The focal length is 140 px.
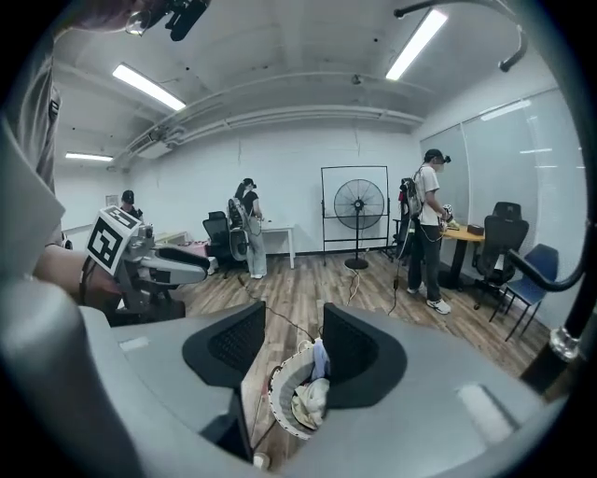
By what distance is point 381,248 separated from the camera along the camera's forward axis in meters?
2.864

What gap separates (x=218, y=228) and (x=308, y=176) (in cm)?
198.5

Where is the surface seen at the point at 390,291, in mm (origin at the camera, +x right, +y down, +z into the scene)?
(1169, 712, 1500)

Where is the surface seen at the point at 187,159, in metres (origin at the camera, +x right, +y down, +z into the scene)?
(-2.636, -1.833, 2.662)

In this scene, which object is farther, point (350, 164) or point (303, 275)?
point (350, 164)

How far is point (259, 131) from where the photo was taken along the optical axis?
252.0 cm

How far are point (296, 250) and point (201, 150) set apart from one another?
3196 mm

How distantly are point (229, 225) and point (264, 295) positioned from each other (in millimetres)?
1125

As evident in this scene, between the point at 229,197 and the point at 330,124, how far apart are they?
2.628 m

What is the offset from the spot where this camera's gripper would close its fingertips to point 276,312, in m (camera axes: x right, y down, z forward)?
(-0.212, 0.786, 1.296)

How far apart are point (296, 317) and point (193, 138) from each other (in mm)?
3602

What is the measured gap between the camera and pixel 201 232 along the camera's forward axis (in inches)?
116.90

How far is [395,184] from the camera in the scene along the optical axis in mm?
2515

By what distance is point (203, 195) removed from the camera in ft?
9.202

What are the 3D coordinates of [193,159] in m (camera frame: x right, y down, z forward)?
(-2.451, -1.797, 2.662)

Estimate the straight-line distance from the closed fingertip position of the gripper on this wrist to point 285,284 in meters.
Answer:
1.970

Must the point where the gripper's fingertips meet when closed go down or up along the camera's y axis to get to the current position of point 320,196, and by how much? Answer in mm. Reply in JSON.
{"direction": "up", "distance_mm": 811}

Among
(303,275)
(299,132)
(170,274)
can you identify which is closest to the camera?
(170,274)

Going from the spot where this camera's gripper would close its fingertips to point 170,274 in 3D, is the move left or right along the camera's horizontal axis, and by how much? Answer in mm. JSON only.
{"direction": "left", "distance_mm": 165}

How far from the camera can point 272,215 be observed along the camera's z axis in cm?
282.9

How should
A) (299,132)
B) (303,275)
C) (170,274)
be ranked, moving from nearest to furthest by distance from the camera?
1. (170,274)
2. (303,275)
3. (299,132)

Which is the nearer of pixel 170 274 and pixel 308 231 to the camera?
pixel 170 274

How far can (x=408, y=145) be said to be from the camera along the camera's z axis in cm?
231.8

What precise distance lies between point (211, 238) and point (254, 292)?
4.310 feet

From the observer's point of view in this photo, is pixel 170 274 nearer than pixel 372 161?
Yes

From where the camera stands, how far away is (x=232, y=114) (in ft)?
7.333

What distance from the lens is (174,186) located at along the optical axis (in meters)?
2.784
